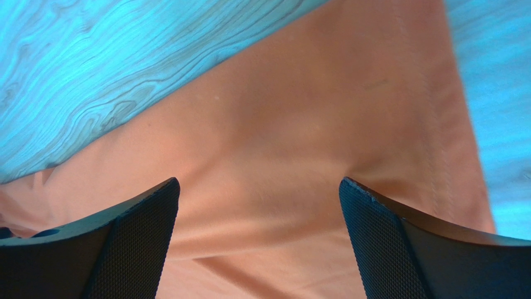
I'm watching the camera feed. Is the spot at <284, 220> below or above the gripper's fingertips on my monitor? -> below
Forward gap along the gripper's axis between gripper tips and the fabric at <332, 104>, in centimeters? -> 2.3
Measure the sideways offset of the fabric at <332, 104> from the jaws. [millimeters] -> right: 37
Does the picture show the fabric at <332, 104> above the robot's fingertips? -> yes
